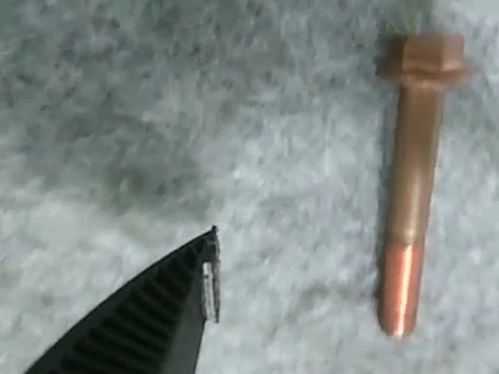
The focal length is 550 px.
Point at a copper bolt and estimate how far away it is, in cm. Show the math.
Pixel: (410, 180)
Edge pixels: (378, 276), (433, 30)
Span in the image = √((433 - 378)² + (276 - 30)²) = 252 px
Real span ≈ 6.2 cm
Depth = focal length × real span / span in the image = 550 × 6.2 / 252 = 13.5 cm
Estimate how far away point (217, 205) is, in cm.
13.0
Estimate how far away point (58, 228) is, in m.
0.123
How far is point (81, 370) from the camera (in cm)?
8.8
